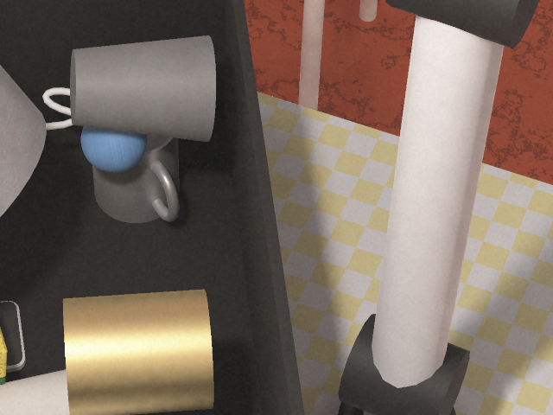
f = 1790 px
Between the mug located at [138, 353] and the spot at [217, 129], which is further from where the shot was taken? the spot at [217, 129]
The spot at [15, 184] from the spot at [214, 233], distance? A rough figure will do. 0.3 meters
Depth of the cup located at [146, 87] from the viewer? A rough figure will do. 1.5 meters
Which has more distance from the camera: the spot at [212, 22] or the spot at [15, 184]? the spot at [212, 22]
